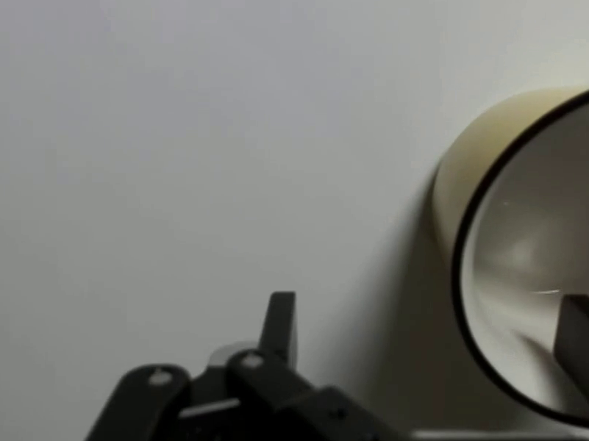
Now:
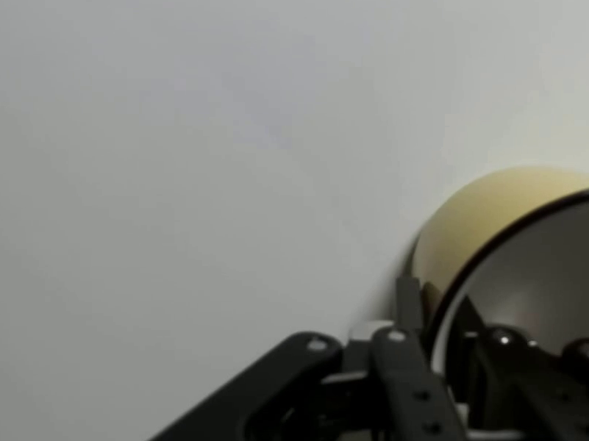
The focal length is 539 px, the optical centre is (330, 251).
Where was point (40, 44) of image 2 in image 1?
[137, 67]
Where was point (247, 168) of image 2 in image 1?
[336, 168]
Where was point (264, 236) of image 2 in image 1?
[354, 230]
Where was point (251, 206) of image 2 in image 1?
[340, 203]
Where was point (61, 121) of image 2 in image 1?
[160, 137]
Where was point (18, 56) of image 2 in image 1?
[118, 80]
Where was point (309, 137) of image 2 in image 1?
[394, 133]
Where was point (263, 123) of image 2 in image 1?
[350, 124]
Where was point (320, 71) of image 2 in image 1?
[403, 71]
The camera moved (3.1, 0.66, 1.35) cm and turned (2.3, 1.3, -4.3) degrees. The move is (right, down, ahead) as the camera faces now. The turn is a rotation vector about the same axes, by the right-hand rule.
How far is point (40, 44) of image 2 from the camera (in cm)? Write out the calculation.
Same point in image 1: (137, 67)
Lens distortion: small
Without the rotation = (137, 67) rotated by (-2.3, -1.3, 4.3) degrees = (139, 75)
Shift in x = 139 - 40 = 99 px
Pixels from centre = 139 - 330 = -191 px
Depth = (focal length · move right - pixels from centre · move ahead) / shift = (539 · 3.1 - (-191) · 1.35) / 99 = (1670.9 - (-257.85)) / 99 = 1928.75 / 99 = 19.5 cm
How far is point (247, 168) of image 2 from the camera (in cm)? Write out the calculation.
Same point in image 1: (336, 168)
Lens distortion: small
Without the rotation = (336, 168) rotated by (-2.3, -1.3, 4.3) degrees = (329, 190)
Shift in x = 329 - 247 = 82 px
Pixels from centre = 329 - 330 = -1 px
Depth = (focal length · move right - pixels from centre · move ahead) / shift = (539 · 3.1 - (-1) · 1.35) / 82 = (1670.9 - (-1.35)) / 82 = 1672.25 / 82 = 20.4 cm
